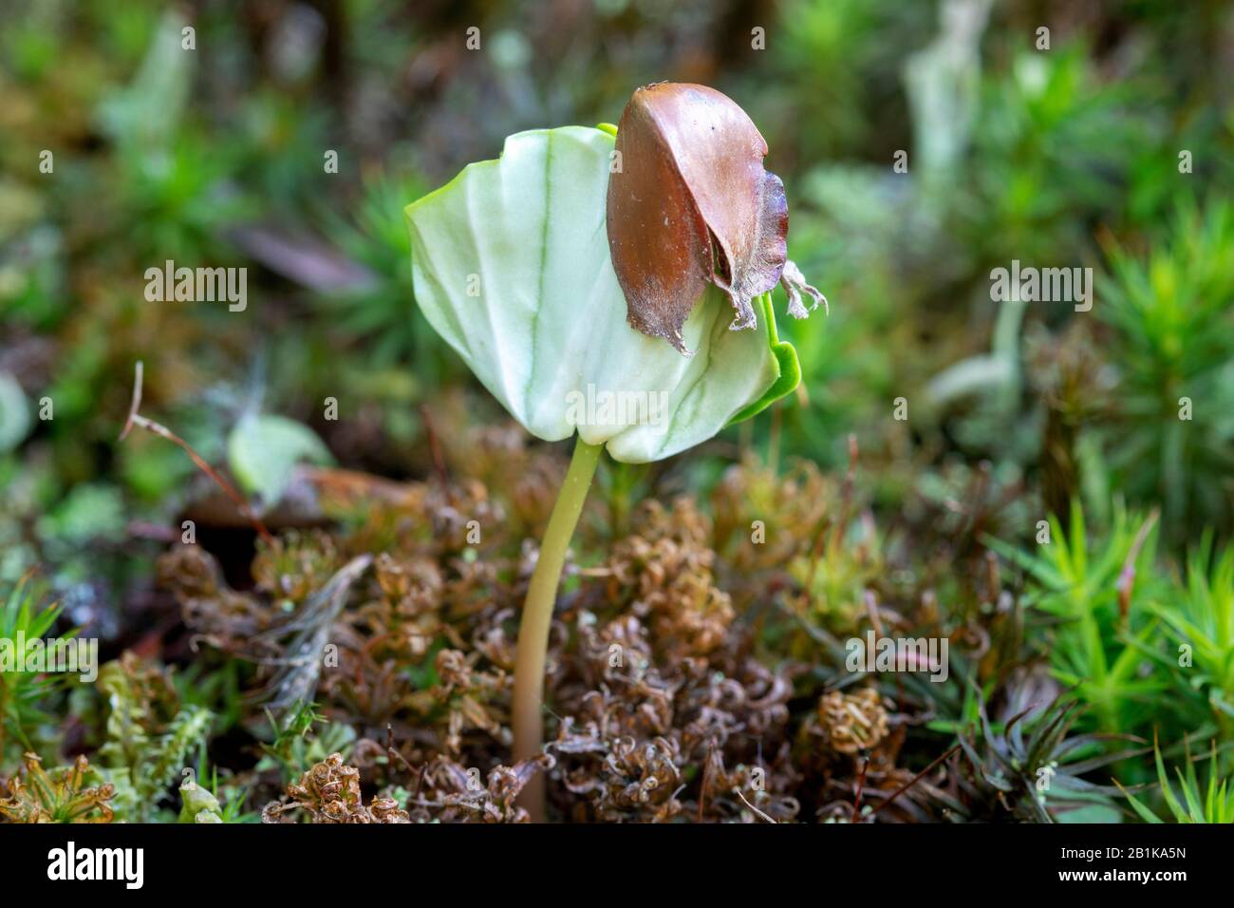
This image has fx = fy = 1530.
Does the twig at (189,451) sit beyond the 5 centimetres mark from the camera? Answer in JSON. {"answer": true}
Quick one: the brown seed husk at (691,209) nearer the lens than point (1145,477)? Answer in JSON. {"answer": true}
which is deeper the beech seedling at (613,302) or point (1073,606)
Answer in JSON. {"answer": "point (1073,606)"}
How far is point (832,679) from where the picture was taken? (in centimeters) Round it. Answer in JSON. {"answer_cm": 12}
